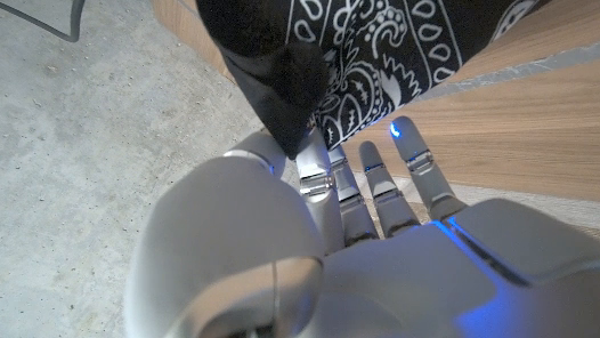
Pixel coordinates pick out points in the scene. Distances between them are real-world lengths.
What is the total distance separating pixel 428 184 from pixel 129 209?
0.817 m

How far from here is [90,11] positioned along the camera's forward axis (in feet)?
2.247

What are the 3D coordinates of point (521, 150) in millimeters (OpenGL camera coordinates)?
(324, 25, -353)

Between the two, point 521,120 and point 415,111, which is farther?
point 415,111

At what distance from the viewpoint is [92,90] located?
692mm

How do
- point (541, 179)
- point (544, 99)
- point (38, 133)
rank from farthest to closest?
point (38, 133) → point (541, 179) → point (544, 99)

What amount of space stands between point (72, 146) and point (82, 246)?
0.779ft

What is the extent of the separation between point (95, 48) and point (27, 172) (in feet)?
1.057

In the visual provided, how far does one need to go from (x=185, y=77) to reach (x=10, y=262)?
58.8 centimetres

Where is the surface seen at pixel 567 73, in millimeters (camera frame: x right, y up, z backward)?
(263, 86, -237)

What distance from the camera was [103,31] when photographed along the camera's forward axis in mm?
697

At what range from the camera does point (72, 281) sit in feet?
2.251

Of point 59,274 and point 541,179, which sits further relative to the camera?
point 59,274

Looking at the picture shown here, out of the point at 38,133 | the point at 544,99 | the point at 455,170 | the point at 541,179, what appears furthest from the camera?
the point at 38,133

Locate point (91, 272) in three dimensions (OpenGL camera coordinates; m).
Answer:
(-0.550, -0.253, -0.701)

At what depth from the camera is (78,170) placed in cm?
68.6

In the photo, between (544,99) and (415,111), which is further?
(415,111)

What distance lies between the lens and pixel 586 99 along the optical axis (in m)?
0.246

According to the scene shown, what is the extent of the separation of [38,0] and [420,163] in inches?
36.35

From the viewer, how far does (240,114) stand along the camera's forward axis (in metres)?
0.844

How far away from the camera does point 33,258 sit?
2.149 ft

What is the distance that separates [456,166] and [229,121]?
25.59 inches

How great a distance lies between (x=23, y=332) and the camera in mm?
653
